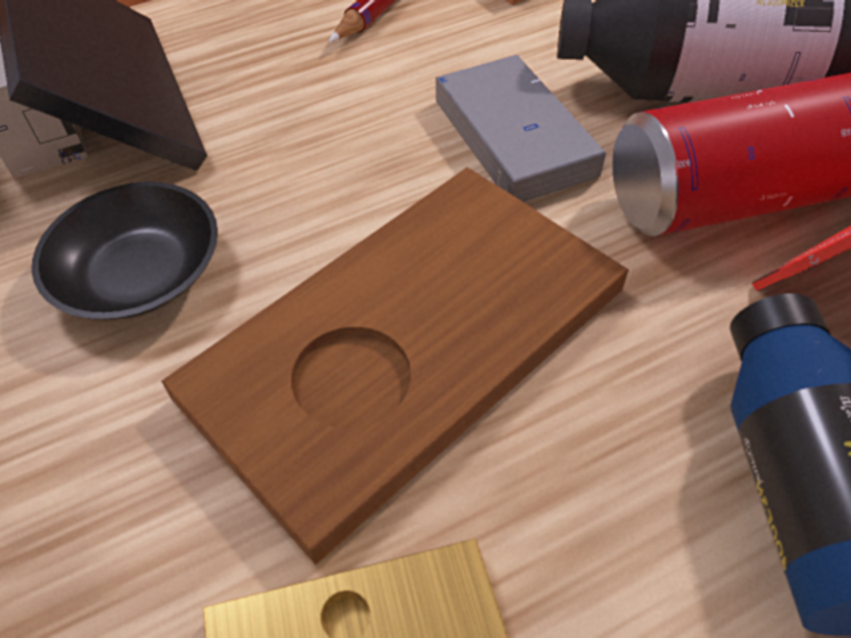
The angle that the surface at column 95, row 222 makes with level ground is 46 deg.
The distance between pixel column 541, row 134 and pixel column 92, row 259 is 22 cm.
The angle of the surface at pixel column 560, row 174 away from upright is 1 deg.
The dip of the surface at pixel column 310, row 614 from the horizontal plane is 0 deg.
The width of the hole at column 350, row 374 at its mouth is 5 cm.
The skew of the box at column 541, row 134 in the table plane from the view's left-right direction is 67 deg.
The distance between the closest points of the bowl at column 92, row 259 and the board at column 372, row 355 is 3 cm.
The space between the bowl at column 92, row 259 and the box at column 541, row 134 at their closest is 13 cm.
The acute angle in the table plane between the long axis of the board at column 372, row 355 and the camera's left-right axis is 45 deg.
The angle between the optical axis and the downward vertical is 37 deg.
